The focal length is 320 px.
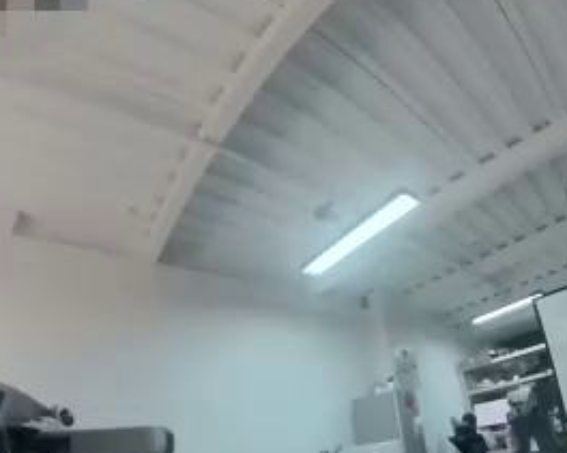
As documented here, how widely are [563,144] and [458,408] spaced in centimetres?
446.8

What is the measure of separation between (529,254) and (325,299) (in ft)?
9.37

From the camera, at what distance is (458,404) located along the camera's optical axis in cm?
433.8

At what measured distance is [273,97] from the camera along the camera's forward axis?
7.393ft

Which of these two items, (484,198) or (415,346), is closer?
(484,198)

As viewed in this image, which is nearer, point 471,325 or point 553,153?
point 553,153

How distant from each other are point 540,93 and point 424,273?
2.94m

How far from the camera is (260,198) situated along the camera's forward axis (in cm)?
305.4

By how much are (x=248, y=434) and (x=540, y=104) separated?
12.581 ft

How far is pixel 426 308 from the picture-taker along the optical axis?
5168mm

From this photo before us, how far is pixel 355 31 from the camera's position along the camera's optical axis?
6.086 feet

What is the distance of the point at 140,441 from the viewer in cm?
22.4

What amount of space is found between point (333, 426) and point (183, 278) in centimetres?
233.4

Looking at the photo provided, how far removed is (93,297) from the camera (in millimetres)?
2846

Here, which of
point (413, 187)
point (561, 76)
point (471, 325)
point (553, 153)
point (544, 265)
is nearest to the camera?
point (561, 76)

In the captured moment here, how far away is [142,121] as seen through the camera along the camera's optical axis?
2.33 meters

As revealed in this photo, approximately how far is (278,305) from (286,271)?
0.48m

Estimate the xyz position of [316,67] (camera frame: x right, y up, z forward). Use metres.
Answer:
(0.168, 0.998, 2.069)

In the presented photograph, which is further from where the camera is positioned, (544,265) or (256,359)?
(544,265)

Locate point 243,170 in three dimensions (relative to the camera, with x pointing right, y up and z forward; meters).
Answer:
(-0.320, 0.448, 2.782)

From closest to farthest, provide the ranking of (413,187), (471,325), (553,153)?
(553,153), (413,187), (471,325)

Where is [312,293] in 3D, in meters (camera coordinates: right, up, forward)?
(0.362, -0.862, 4.263)

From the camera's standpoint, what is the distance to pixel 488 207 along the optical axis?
3.06m
